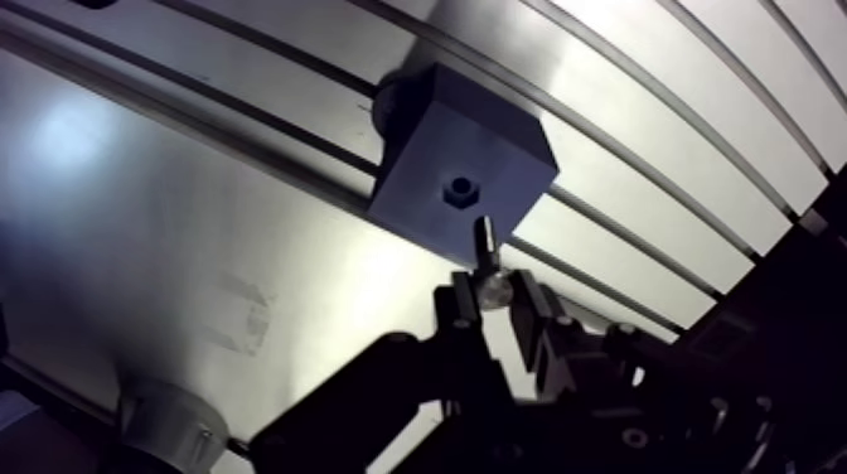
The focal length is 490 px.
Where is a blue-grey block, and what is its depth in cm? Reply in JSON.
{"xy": [469, 163], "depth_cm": 23.6}
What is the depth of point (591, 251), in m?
0.346
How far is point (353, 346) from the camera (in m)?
0.416
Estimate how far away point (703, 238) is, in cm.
33.0
